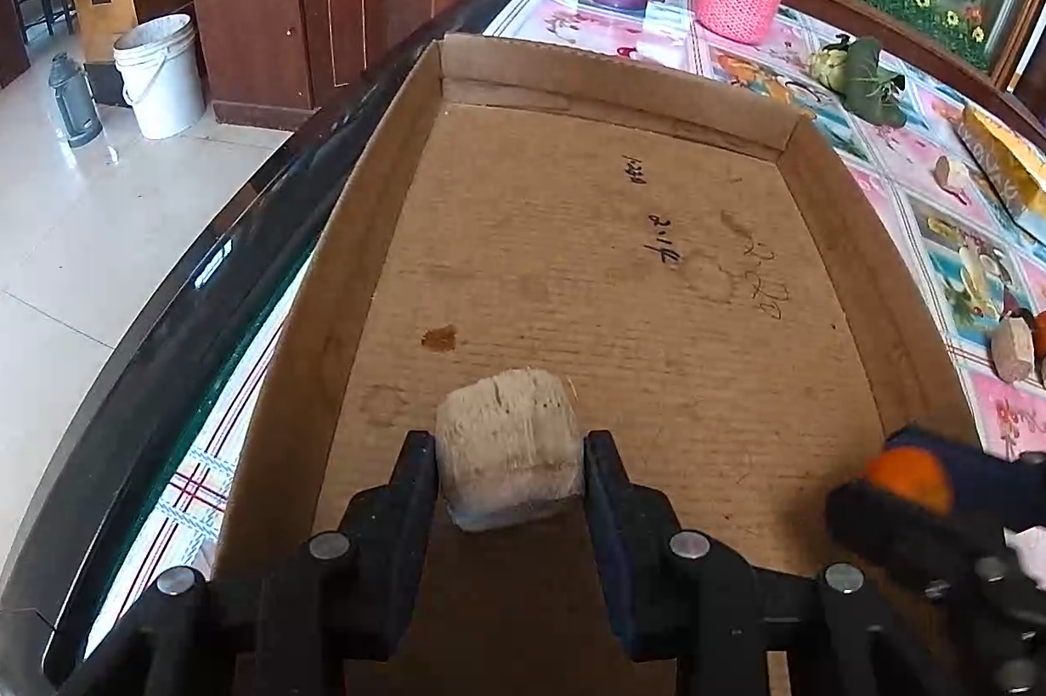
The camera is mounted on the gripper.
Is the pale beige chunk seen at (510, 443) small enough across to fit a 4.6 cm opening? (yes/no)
yes
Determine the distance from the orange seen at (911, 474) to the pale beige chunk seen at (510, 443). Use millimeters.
Around 108 mm.
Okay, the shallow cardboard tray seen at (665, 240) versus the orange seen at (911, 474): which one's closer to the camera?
The orange is nearer.
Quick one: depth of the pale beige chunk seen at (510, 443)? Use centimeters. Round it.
11 cm or so.
